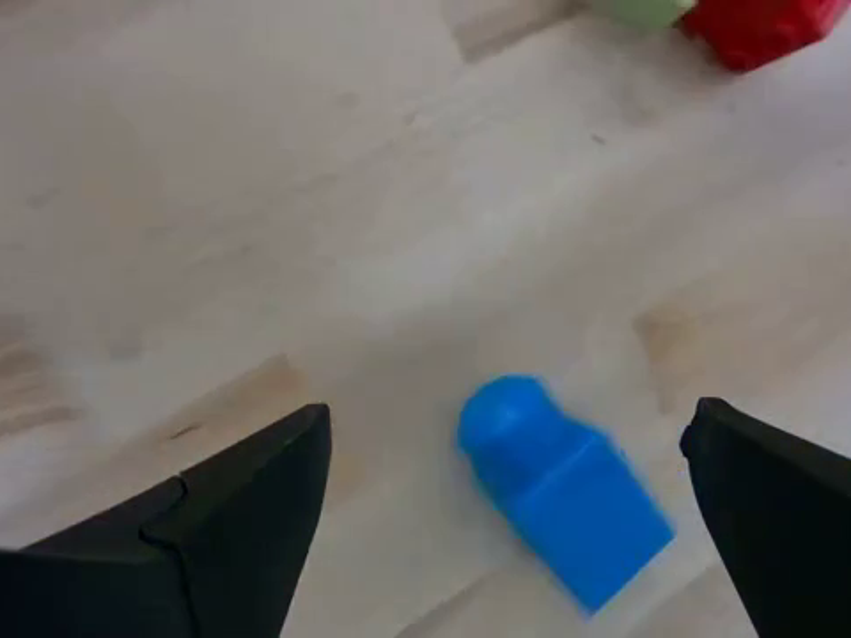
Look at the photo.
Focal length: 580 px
Q1. If this photo were flipped top-to-bottom, would the red block at [756, 29] appear to the right or left of the blue block at [559, 481]?
A1. Right

Q2. To drag the blue block at [559, 481] toward the middle of the image, which side of it do you hold, right or left?
A2. Left

Q3. Trimming the picture strip by strip from its bottom, does the blue block at [559, 481] survive longer than the red block at [756, 29]?
A3. No

Q4. To slide the red block at [756, 29] to the horizontal centre of the photo, which way should it move, right or left?
A4. Left

